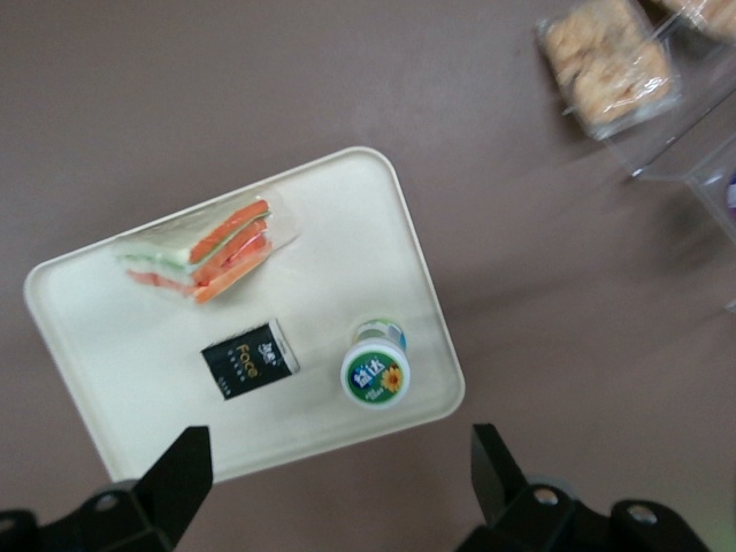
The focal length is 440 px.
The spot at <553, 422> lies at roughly 43 cm from the camera.
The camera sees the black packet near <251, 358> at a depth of 40 cm.
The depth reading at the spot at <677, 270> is 40 cm.
